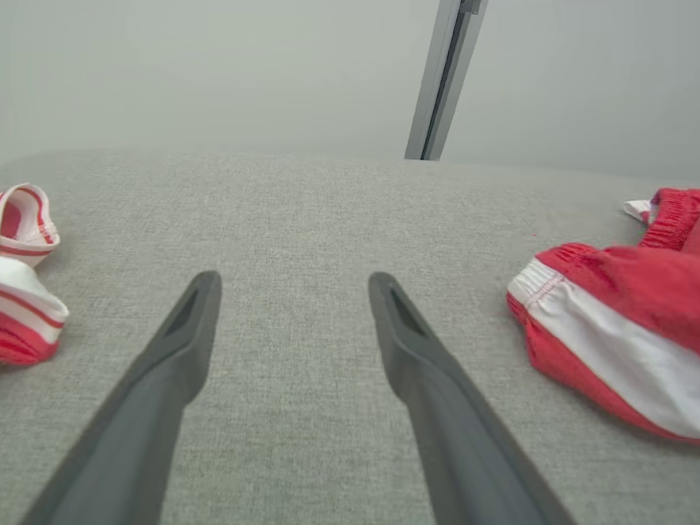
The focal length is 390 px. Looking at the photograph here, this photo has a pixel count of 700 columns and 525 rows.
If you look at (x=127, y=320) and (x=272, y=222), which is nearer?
(x=127, y=320)

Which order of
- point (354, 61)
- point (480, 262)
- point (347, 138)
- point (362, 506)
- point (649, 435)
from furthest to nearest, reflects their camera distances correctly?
point (347, 138)
point (354, 61)
point (480, 262)
point (649, 435)
point (362, 506)

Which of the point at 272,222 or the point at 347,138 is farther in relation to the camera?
the point at 347,138

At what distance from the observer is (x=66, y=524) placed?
4.7cm

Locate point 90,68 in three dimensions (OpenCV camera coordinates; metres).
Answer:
(-0.399, -0.301, 0.548)

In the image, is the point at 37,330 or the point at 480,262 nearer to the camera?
the point at 37,330

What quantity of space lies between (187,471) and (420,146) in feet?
2.096

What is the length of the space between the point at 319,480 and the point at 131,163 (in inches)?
12.62

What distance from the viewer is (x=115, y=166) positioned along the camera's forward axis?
1.073ft

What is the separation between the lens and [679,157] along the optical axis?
0.721m

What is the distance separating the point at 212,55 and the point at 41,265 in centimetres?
47.0

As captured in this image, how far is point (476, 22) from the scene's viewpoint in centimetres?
57.5

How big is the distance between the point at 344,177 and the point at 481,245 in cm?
13.2

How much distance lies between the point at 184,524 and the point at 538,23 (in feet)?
2.331

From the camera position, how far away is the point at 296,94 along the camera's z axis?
60.5cm

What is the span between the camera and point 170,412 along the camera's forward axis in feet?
0.226

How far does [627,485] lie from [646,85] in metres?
0.704

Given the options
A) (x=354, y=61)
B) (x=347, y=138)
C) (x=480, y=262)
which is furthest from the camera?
(x=347, y=138)

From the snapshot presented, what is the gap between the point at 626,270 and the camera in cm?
17.6

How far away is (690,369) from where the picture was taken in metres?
0.159

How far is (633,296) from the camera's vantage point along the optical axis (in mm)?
170

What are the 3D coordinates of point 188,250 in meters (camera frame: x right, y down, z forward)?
(-0.099, -0.007, 0.231)

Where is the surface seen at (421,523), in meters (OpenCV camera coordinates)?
(0.025, 0.091, 0.138)
